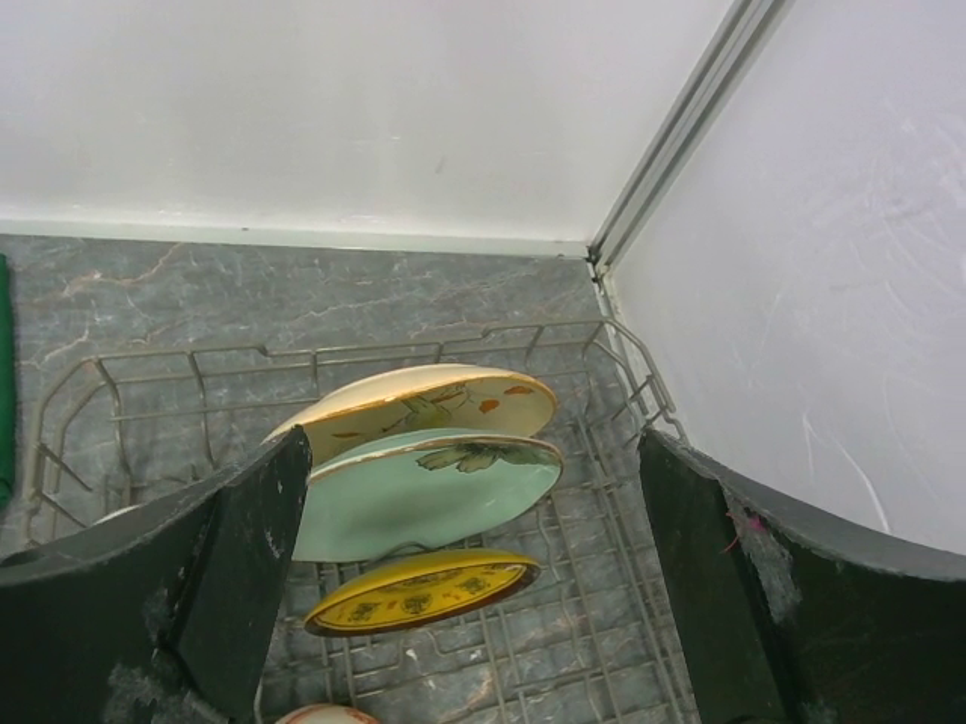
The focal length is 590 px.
the speckled cream plate located at 430,395 left-right offset: left 2.4 centimetres
fingertips → the dish rack located at 132,426: 41.1 centimetres
the speckled cream plate located at 430,395 distance along gripper axis: 11.6 centimetres
